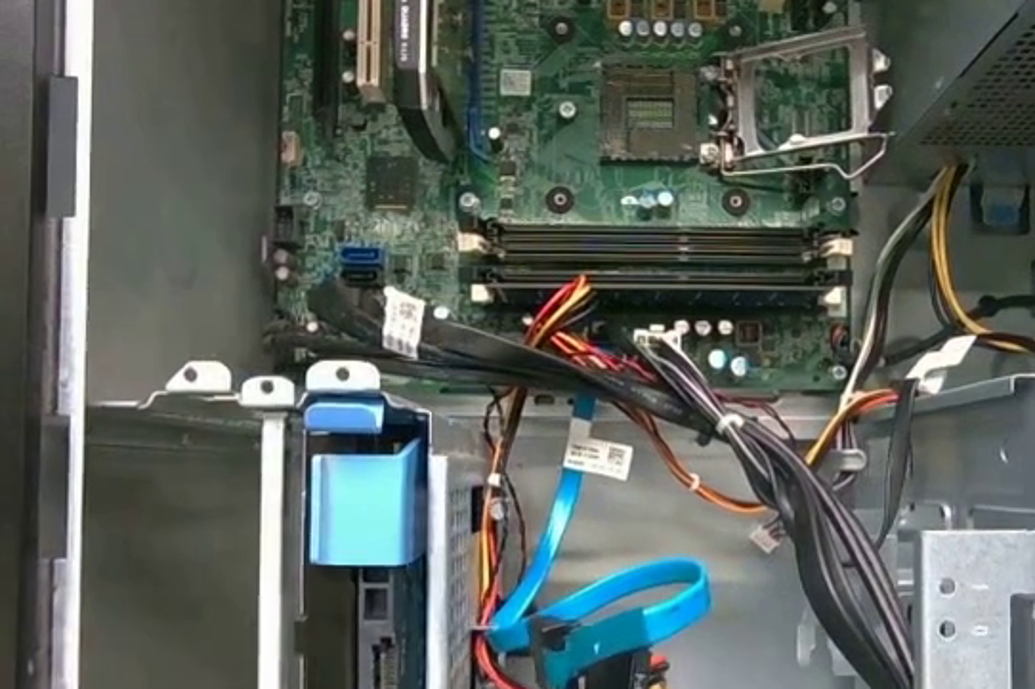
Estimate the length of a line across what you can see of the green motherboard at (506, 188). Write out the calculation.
Real size ≈ 24.0 cm
Edge pixels: (281, 188), (848, 188)
Apparent size = 848 − 281 = 567 px
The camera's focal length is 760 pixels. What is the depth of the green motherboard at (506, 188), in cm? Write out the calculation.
Depth = focal length × real size / apparent size = 760 × 24.0 / 567 = 32.2 cm
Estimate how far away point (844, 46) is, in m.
0.31
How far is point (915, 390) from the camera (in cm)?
24.7
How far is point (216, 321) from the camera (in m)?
0.26
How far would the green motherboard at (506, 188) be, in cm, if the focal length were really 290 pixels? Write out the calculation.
Depth = focal length × real size / apparent size = 290 × 24.0 / 567 = 12.3 cm
